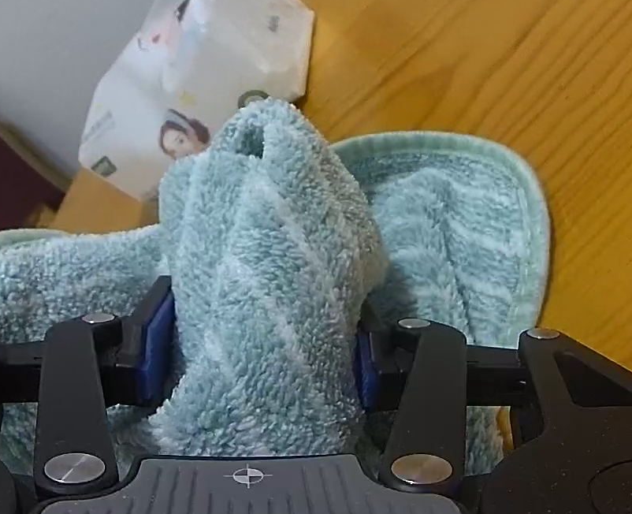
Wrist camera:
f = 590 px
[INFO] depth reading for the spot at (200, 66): 0.284 meters
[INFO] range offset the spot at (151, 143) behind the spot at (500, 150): 0.177 meters
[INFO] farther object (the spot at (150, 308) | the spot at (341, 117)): the spot at (341, 117)
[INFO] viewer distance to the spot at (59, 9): 1.390 meters
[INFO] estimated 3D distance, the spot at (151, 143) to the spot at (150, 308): 0.245 meters
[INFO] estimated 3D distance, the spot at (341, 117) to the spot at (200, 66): 0.080 meters
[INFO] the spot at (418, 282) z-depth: 0.146 meters
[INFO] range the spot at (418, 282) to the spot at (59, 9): 1.586 meters
